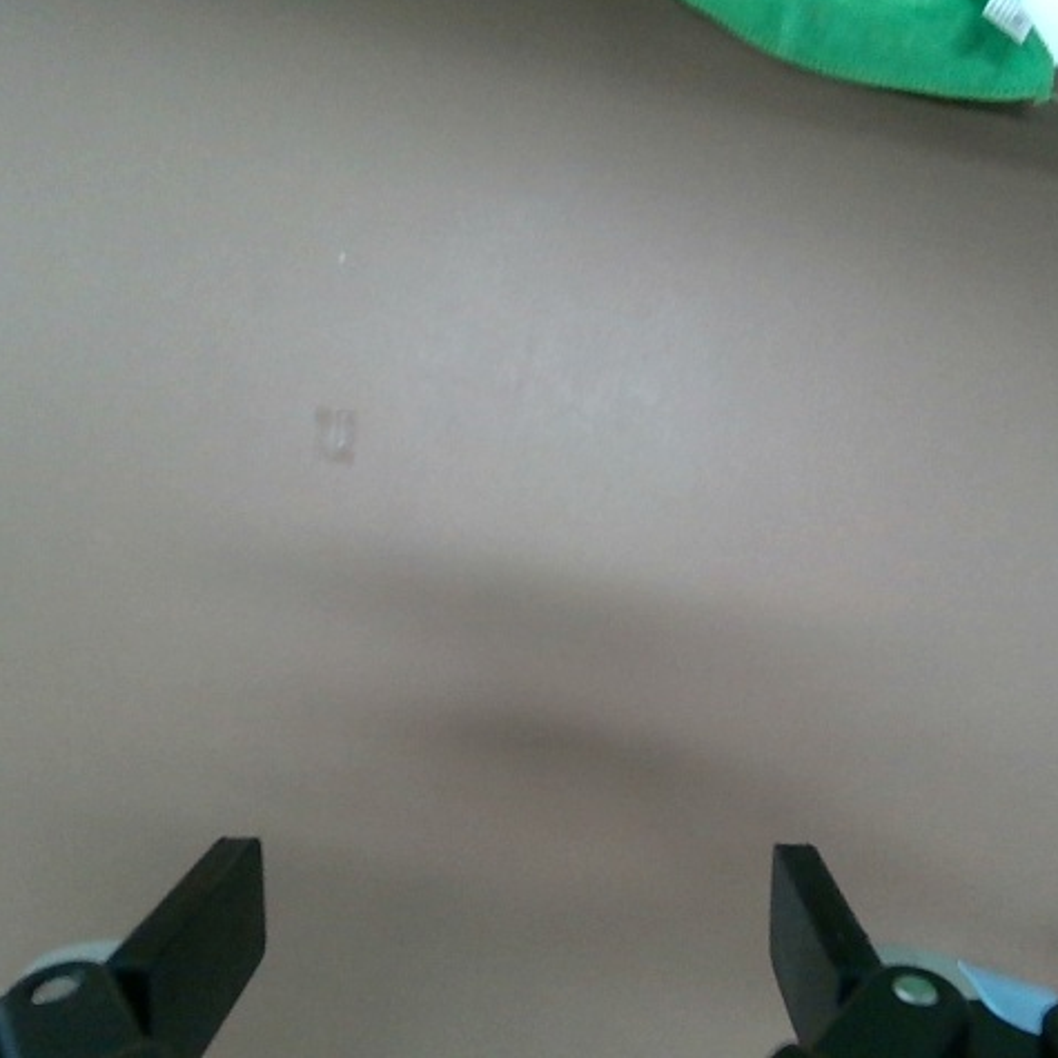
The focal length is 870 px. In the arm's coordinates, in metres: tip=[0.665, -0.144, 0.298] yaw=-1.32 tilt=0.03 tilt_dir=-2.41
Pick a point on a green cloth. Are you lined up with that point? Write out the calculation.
Green cloth: at (869, 34)
Where the gripper would land: (548, 584)
Offset right in the picture ≈ 0.166 m
Offset up in the picture ≈ 0.274 m
Picture right, in the arm's axes = (cos(yaw), sin(yaw)) = (cos(-1.32), sin(-1.32)) = (0.248, -0.969)
Picture up, in the arm's axes = (-sin(yaw), cos(yaw)) = (0.969, 0.248)
Move = offset right * picture right + offset up * picture up = 0.166 * (0.248, -0.969) + 0.274 * (0.969, 0.248) = (0.307, -0.093) m
Target = tip + move = (0.665, -0.144) + (0.307, -0.093) = (0.972, -0.237) m
Length of the move = sqrt(0.307^2 + (-0.093)^2) = 0.321 m
Lined up (within 0.02 m)? 0.321 >= 0.02, so no
